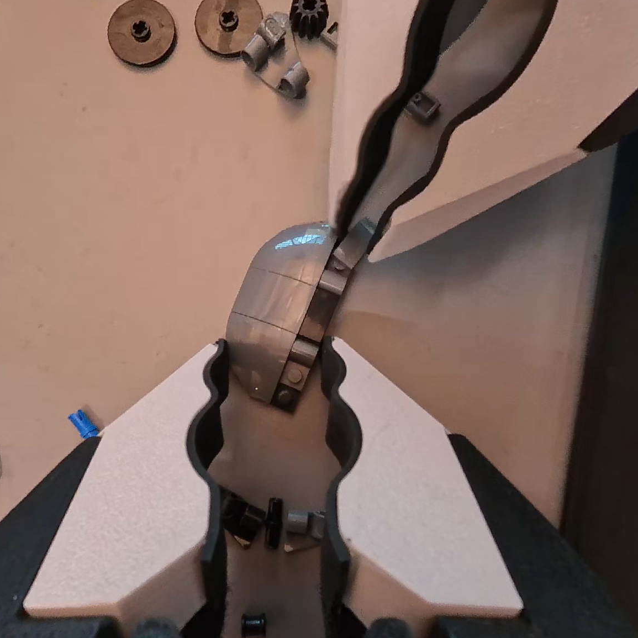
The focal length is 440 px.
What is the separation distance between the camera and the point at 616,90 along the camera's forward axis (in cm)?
9.4

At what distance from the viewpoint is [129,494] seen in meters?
0.072

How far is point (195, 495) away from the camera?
0.240ft

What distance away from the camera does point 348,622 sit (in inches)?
5.35

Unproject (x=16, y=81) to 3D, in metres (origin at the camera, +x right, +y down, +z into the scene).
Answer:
(-0.111, -0.083, 0.166)

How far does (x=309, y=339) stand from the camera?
14.5cm

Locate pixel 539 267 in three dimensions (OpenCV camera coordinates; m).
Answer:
(0.073, -0.014, 0.166)

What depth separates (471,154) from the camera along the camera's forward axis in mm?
112

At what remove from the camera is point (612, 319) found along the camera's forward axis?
0.513ft

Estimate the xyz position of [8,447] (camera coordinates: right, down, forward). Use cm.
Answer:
(-11.0, 4.6, 14.0)

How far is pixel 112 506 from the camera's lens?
0.069 meters

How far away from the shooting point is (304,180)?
0.167 metres
